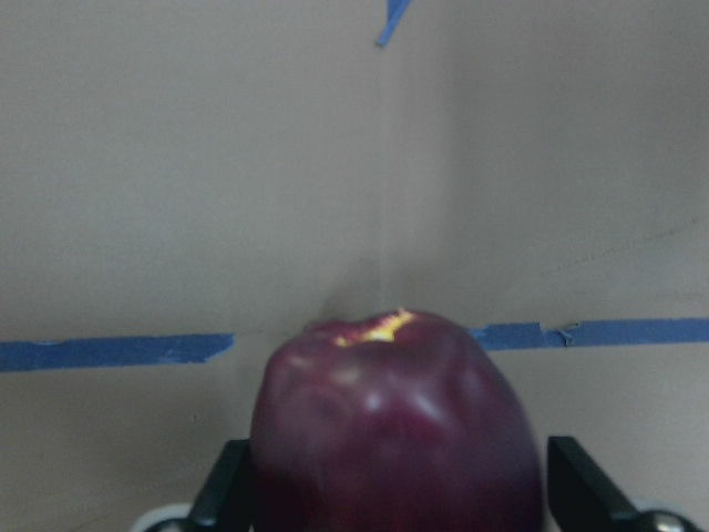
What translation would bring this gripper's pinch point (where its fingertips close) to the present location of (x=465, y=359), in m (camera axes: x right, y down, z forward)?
(0.022, -0.028, 0.003)

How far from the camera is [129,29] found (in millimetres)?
157

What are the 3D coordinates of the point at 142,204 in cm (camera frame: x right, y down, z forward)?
(-6.9, -2.0, 16.4)

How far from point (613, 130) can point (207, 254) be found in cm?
14.7

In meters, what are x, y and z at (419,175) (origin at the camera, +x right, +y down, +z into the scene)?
(0.021, -0.031, 0.175)

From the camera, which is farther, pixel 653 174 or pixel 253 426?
pixel 653 174

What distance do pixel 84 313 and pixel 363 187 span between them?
100 mm

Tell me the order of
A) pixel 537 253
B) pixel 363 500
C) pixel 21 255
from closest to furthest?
pixel 363 500 < pixel 21 255 < pixel 537 253

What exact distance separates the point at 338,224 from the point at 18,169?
0.331ft

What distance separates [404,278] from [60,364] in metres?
0.12

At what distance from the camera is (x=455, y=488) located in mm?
142

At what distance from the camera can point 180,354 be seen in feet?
0.56

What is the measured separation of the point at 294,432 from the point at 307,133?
0.307ft

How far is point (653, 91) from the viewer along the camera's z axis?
0.18 meters

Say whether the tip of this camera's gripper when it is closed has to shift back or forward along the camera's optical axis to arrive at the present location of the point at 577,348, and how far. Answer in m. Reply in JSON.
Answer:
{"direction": "forward", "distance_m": 0.031}

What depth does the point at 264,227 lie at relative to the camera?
0.17 meters

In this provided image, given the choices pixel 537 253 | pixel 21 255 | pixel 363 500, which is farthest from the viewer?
pixel 537 253

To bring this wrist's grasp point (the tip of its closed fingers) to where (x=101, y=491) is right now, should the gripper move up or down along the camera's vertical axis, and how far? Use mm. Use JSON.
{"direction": "down", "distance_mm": 19}

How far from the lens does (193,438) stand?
0.18 metres

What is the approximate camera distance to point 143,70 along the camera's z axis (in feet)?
0.52

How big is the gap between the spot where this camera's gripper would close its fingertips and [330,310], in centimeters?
5.1

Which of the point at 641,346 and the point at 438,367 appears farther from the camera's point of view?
the point at 641,346

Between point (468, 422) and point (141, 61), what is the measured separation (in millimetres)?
148

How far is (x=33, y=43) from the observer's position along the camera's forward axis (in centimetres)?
15.4

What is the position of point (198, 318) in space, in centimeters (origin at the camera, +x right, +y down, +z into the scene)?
(-5.3, 1.7, 17.1)

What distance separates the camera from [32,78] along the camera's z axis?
0.510 ft
